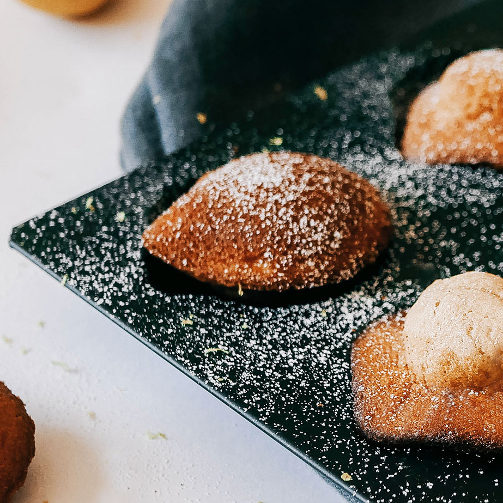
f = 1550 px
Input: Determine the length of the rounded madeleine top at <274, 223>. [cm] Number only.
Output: 6.8
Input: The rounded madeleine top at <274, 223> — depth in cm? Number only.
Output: 42.6
